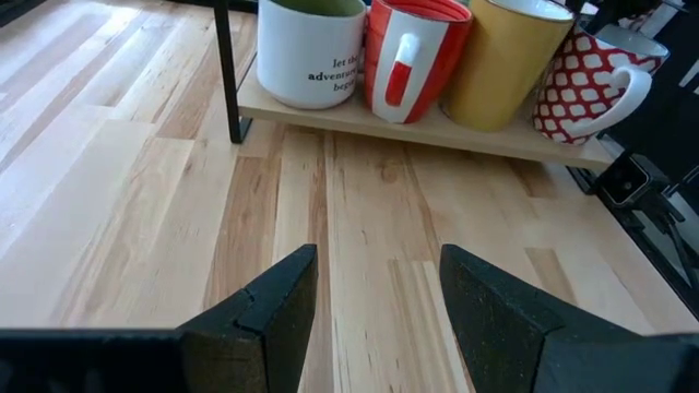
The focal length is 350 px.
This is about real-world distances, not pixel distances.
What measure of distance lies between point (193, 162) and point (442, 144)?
0.808 feet

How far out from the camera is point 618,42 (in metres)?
0.337

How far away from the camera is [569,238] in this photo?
34.8cm

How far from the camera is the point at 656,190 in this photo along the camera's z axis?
35.3cm

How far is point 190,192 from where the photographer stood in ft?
1.007

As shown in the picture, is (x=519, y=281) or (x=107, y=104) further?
(x=107, y=104)

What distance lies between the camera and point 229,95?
32.7cm

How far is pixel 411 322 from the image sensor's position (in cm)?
25.6

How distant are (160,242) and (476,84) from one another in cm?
30.9

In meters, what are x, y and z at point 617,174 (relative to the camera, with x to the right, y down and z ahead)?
(0.290, -0.028, 0.382)

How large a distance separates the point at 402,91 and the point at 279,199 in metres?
0.143

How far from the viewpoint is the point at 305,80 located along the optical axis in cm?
31.9

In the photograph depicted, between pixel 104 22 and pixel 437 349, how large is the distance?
2.001 feet

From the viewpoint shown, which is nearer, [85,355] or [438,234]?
[85,355]

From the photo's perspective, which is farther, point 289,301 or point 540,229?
point 540,229

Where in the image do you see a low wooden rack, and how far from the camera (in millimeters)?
(514,139), 376 millimeters

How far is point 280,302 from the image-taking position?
6.8 cm

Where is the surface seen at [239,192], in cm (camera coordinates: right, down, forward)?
(-10.0, -0.6, 31.7)
